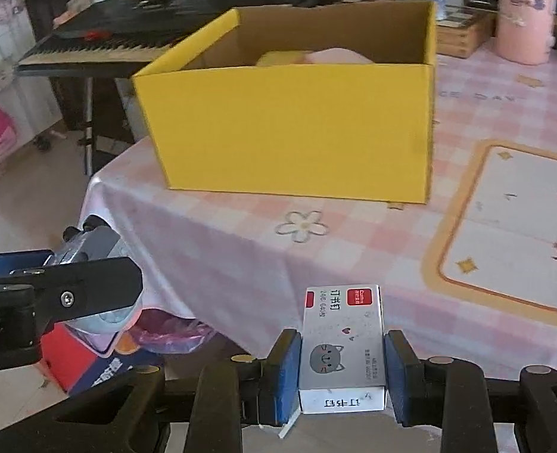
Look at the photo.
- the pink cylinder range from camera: 491 millimeters
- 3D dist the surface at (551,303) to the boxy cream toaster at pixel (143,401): not found
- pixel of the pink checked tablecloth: (356,220)
